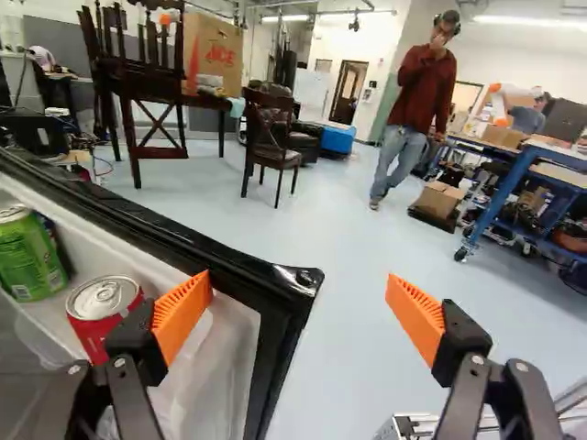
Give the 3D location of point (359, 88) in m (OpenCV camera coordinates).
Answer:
(1.669, -4.244, 6.506)

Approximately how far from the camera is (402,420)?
31.8 centimetres

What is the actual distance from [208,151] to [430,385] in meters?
3.363

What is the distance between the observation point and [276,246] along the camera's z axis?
4.995ft

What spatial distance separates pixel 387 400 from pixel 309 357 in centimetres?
33.4

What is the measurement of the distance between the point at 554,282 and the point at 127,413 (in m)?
2.984

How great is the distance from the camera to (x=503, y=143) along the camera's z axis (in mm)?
3378

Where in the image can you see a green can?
(30, 258)

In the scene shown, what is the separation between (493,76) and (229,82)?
6586 mm

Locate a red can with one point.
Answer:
(104,311)

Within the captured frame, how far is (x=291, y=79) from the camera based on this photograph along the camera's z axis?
4.042m

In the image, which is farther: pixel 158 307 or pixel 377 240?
pixel 377 240

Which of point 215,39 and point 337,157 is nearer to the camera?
point 215,39

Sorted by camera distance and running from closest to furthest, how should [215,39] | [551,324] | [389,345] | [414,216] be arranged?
1. [389,345]
2. [551,324]
3. [215,39]
4. [414,216]

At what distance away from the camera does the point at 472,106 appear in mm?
5655

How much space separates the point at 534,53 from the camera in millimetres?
4636

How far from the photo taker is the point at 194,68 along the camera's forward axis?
1955 mm

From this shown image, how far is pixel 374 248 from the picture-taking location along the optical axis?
1758 mm

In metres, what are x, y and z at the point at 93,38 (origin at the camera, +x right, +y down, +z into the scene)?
(-1.553, -1.411, 1.517)
